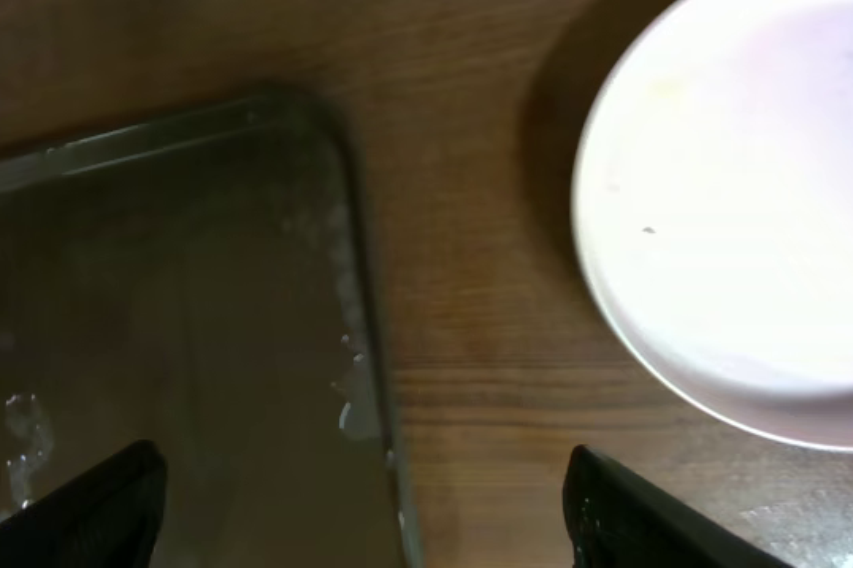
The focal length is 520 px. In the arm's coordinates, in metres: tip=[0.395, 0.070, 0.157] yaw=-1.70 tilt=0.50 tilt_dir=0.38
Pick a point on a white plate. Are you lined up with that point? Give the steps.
White plate: pixel (723, 176)
Going straight down, the gripper lands at: (449, 352)
Offset right in the picture ≈ 0.117 m
Offset up in the picture ≈ 0.080 m
Picture right, in the arm's axes = (cos(yaw), sin(yaw)) = (cos(-1.70), sin(-1.70)) = (-0.129, -0.992)
Picture up, in the arm's axes = (-sin(yaw), cos(yaw)) = (0.992, -0.129)
Move = offset right * picture right + offset up * picture up = 0.117 * (-0.129, -0.992) + 0.080 * (0.992, -0.129) = (0.064, -0.126) m
New position = tip + move = (0.395, 0.070) + (0.064, -0.126) = (0.459, -0.056) m
Length of the move = sqrt(0.064^2 + (-0.126)^2) = 0.141 m
Lined up (within 0.02 m)? 0.141 >= 0.02, so no
